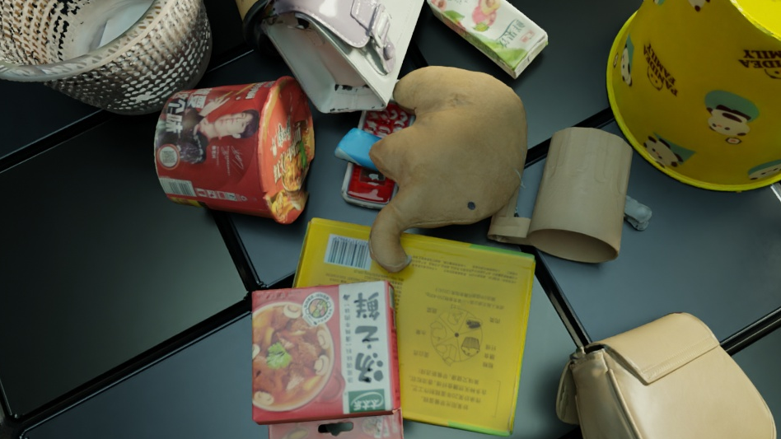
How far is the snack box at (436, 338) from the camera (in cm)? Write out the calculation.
Edges: (294, 286), (527, 324)
Real size ≈ 21.2 cm
Size in pixels = √((527 − 294)² + (324 − 286)²) = 236 px
Focal length ≈ 760 px
Depth = focal length × real size ÷ size in pixels = 760 × 21.2 ÷ 236 = 68.3 cm
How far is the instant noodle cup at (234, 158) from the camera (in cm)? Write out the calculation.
Edges: (153, 149), (314, 149)
Real size ≈ 15.0 cm
Size in pixels = 314 − 153 = 161 px
Depth = focal length × real size ÷ size in pixels = 760 × 15.0 ÷ 161 = 70.8 cm
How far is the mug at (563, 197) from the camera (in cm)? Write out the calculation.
Edges: (491, 219), (623, 219)
Real size ≈ 12.4 cm
Size in pixels = 623 − 491 = 132 px
Depth = focal length × real size ÷ size in pixels = 760 × 12.4 ÷ 132 = 71.4 cm
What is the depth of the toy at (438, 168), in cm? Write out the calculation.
Edges: (410, 72), (409, 263)
Real size ≈ 17.3 cm
Size in pixels = √((410 − 409)² + (263 − 72)²) = 191 px
Depth = focal length × real size ÷ size in pixels = 760 × 17.3 ÷ 191 = 68.8 cm
